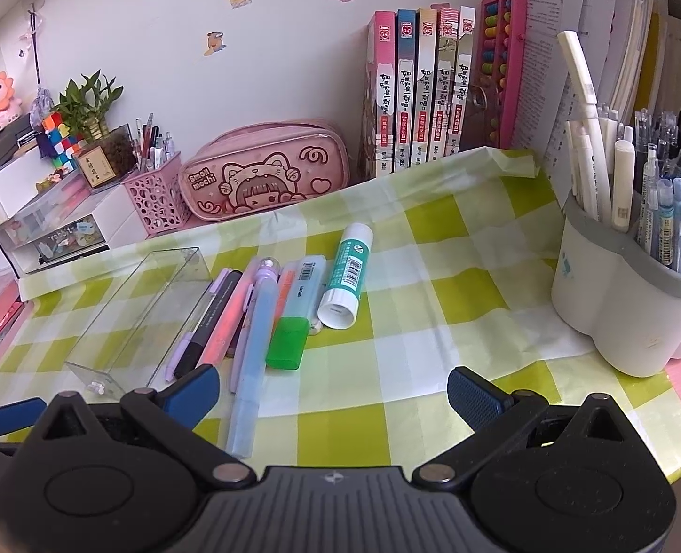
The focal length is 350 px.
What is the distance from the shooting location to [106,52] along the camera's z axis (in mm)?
363

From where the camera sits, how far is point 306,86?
0.442m

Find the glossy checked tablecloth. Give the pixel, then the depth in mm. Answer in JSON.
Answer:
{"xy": [425, 319], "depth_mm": 265}

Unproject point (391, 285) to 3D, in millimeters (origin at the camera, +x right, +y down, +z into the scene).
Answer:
(44, 8, 303)

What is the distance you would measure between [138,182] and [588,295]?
0.546m

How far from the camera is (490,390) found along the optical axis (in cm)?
9.5

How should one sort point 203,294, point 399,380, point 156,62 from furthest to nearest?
point 156,62
point 203,294
point 399,380

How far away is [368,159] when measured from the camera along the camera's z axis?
402 mm

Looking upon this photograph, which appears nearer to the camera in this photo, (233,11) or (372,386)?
(372,386)

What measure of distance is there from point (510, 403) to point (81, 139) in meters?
0.630

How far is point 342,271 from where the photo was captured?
11.22 inches

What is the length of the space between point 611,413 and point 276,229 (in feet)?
1.281

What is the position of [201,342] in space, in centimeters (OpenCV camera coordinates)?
(-11.4, 5.3, 26.8)

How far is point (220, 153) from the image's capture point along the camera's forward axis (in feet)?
1.330

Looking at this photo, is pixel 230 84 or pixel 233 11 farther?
pixel 230 84

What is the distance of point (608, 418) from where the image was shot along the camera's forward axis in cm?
6.3

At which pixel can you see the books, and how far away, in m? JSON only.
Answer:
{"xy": [425, 88], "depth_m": 0.294}

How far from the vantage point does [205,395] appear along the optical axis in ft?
0.355

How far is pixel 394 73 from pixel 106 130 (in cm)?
42.9
